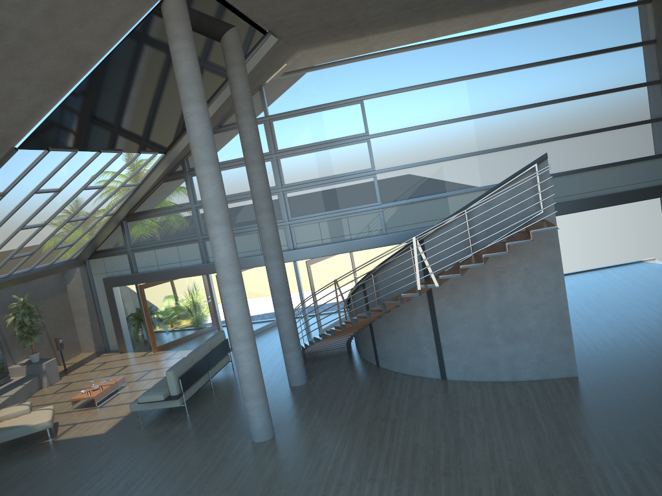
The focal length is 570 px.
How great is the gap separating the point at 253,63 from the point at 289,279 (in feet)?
44.4

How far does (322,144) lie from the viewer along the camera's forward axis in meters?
14.5

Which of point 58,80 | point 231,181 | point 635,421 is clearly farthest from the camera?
point 231,181

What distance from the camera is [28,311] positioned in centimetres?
1485

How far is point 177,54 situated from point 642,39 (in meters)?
11.5

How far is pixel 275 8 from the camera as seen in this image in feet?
34.5

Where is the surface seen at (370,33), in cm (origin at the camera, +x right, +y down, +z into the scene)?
(93, -513, 1367)

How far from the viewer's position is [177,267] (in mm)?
15779

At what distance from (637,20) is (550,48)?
2.15 meters

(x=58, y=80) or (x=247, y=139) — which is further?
(x=247, y=139)

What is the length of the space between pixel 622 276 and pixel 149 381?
12259mm

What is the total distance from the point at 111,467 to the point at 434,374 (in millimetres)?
5619

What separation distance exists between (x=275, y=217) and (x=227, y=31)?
3.53 metres

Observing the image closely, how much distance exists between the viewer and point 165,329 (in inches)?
650

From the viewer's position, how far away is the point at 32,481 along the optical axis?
9.14 meters

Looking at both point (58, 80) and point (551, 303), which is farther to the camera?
point (551, 303)

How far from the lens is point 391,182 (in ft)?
47.6

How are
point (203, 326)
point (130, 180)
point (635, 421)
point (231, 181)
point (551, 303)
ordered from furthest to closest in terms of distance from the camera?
point (203, 326)
point (231, 181)
point (130, 180)
point (551, 303)
point (635, 421)

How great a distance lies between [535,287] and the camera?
9.21 metres

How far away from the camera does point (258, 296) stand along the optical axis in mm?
16328

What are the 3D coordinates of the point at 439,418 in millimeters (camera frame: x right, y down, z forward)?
(1649, 2588, 8676)

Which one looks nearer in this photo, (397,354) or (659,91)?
(397,354)

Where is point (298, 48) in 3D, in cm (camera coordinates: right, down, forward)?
(-78, -484, 1390)
